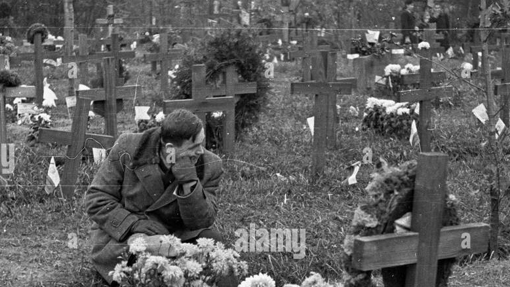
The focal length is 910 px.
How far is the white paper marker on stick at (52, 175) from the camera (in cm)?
799.6
